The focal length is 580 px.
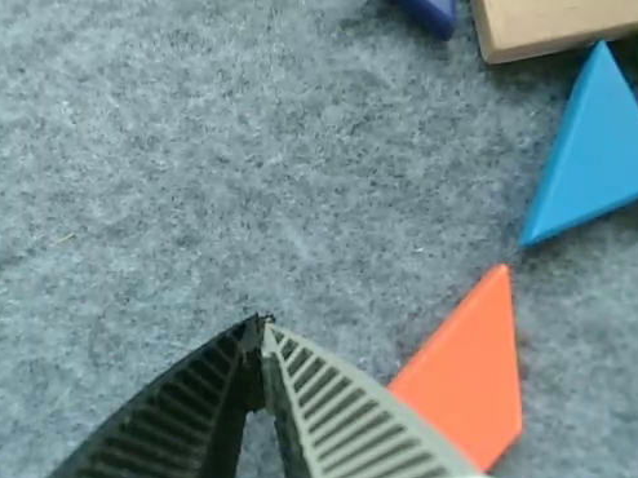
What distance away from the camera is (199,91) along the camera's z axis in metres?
0.14

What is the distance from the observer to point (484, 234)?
5.22 inches

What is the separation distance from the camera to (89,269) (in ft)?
0.44

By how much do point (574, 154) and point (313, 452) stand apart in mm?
84

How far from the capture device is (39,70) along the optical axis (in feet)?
0.45

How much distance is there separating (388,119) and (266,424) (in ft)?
0.24

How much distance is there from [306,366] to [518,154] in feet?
0.23

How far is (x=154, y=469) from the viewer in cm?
8.2

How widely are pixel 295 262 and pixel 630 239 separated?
7.4cm

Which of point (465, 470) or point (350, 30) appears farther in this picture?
point (350, 30)

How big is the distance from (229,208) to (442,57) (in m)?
0.06

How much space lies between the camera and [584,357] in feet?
0.43

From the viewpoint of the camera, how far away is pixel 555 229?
0.405 feet

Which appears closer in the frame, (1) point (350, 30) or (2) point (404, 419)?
(2) point (404, 419)

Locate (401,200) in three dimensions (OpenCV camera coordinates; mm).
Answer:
(19, -9, 134)

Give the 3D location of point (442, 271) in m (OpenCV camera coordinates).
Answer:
(0.028, 0.007, 0.132)

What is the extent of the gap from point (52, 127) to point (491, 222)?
104 millimetres

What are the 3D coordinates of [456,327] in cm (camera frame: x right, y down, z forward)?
(2.9, 1.8, 12.3)

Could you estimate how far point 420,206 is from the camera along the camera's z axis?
13.3 centimetres

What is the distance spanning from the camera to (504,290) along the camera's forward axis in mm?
123

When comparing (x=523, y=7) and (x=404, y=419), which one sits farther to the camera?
(x=523, y=7)
